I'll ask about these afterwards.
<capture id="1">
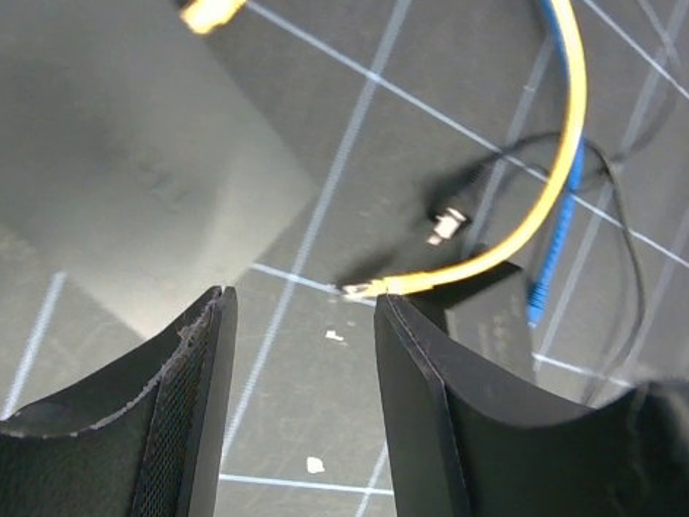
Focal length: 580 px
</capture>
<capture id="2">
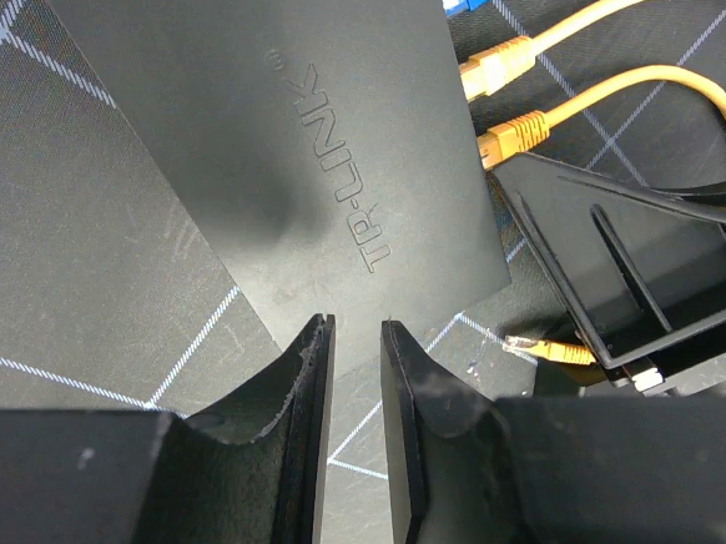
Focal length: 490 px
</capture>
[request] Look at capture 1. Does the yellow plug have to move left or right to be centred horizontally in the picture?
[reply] right
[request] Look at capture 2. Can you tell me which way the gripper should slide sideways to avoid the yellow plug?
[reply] left
